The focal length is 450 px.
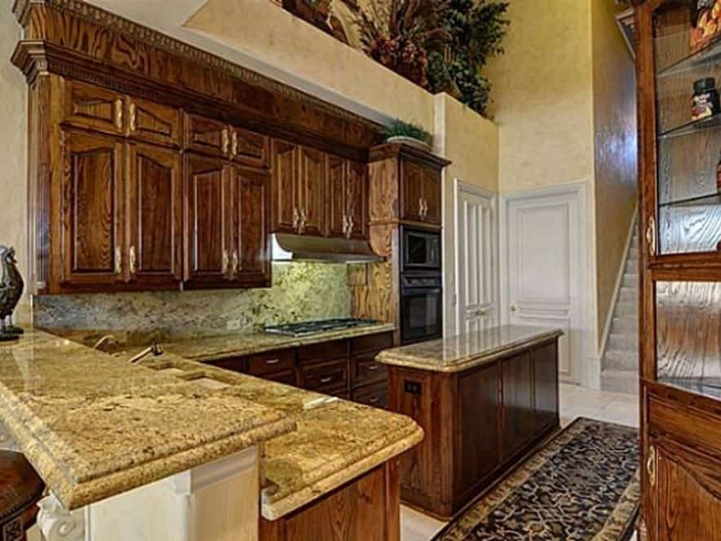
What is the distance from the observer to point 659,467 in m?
1.84

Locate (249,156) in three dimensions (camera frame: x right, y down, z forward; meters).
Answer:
(-0.84, -0.86, 3.40)

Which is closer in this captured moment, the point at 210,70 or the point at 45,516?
the point at 45,516

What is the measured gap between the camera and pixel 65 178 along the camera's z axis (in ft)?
7.91

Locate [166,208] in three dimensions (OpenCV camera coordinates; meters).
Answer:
(-1.23, -0.39, 2.86)

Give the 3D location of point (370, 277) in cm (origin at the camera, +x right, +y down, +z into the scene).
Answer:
(10, 7, 455)

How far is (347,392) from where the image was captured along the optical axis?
379cm

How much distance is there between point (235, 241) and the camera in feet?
10.7

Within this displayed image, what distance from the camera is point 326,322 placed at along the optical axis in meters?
4.24

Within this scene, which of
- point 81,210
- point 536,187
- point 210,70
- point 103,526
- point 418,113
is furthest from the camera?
point 536,187

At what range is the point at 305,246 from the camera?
147 inches

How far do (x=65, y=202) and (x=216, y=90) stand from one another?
4.21 ft

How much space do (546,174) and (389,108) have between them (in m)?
2.49

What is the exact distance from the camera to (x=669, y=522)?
5.81 ft

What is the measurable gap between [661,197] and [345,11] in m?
3.89

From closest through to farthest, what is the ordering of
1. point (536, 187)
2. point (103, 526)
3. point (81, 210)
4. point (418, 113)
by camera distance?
point (103, 526)
point (81, 210)
point (418, 113)
point (536, 187)

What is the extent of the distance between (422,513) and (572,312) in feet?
12.5

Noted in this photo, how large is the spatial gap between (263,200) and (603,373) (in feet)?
14.5

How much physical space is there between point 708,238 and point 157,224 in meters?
2.81

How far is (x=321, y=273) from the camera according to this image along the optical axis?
444cm

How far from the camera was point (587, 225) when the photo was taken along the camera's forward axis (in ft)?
18.0

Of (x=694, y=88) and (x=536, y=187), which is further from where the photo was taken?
(x=536, y=187)

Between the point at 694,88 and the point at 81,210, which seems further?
the point at 81,210
